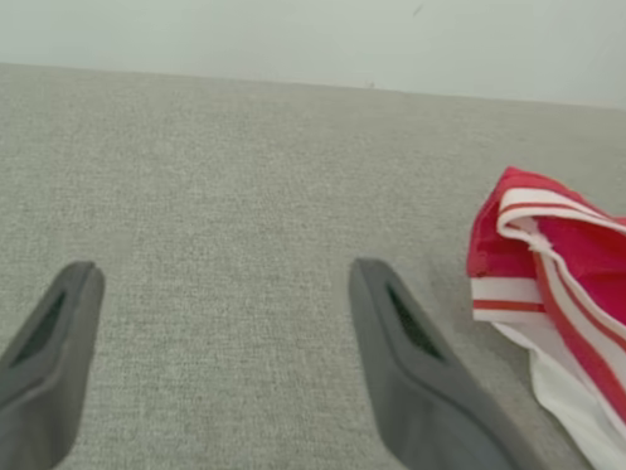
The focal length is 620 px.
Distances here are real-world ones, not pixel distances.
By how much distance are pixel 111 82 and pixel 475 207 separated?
0.747ft

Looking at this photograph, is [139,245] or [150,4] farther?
[150,4]

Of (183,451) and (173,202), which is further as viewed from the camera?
(173,202)

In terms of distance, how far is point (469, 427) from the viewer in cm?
7.4

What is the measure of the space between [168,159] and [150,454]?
0.16 m

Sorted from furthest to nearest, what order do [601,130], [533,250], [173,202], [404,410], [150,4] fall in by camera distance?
[150,4], [601,130], [173,202], [533,250], [404,410]

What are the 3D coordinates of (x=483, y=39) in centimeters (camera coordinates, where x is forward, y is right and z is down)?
(69.8, 18.0, -21.1)

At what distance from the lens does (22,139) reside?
29.7cm

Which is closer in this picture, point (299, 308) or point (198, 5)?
point (299, 308)

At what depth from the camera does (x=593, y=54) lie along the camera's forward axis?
2.355 ft

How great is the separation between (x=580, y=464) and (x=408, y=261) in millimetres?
92

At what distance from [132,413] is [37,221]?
4.03 inches

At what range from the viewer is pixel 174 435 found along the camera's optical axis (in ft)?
0.61

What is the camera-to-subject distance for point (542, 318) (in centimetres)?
23.7

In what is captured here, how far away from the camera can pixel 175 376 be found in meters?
0.20

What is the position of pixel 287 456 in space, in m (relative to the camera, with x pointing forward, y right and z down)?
(0.191, -0.009, 0.066)

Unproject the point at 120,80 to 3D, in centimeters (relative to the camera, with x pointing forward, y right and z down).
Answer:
(38.2, -12.4, -9.9)

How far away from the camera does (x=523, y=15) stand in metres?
0.69

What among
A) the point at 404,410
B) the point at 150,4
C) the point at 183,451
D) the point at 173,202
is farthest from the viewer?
the point at 150,4

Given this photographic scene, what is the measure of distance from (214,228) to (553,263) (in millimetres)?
128

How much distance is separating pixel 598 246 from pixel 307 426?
115 millimetres

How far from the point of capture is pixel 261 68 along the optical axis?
0.67 meters

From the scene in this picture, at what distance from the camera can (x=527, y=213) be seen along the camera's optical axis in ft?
0.72
